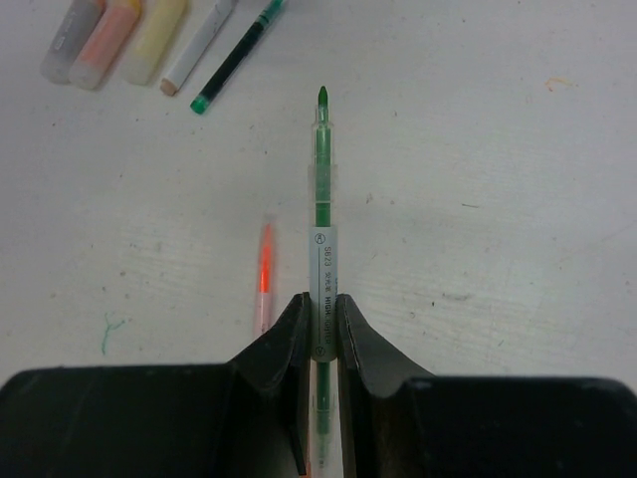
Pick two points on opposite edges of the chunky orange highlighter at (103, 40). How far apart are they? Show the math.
True size ~ 2.3 cm
Endpoints: (92, 34), (118, 49)
Apparent size = sqrt((118 - 92)**2 + (49 - 34)**2) = 30 px
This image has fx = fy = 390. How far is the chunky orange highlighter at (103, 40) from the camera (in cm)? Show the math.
Distance = focal length * true size / apparent size = 390 * 2.3 / 30 = 29.9 cm
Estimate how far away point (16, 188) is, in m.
0.29
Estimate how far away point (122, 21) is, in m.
0.31
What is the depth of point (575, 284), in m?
0.22
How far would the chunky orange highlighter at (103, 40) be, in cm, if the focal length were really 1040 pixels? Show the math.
Distance = focal length * true size / apparent size = 1040 * 2.3 / 30 = 79.7 cm
